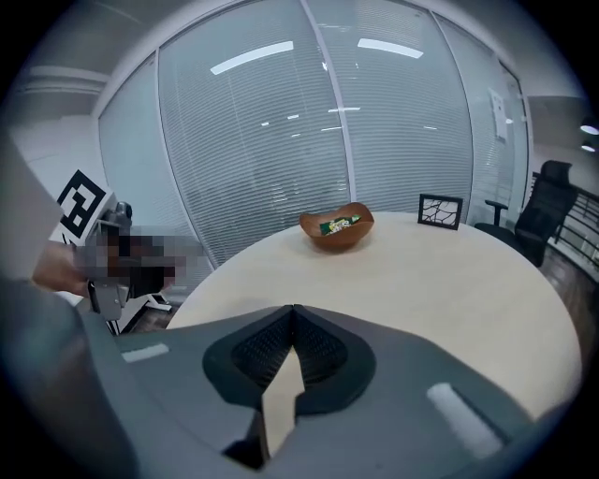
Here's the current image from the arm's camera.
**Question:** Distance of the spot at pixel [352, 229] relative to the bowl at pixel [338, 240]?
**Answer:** Just about 0.050m.

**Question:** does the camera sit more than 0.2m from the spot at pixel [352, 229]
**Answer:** yep

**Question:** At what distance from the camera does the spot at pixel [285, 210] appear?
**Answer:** 0.829m, roughly.

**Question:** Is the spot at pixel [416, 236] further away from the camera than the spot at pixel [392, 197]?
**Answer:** nope

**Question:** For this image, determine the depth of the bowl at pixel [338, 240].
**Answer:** I'd estimate 0.360m.

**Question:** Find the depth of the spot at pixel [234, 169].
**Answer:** Somewhere near 0.731m.

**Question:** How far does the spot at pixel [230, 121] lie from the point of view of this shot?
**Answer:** 0.608m or so.

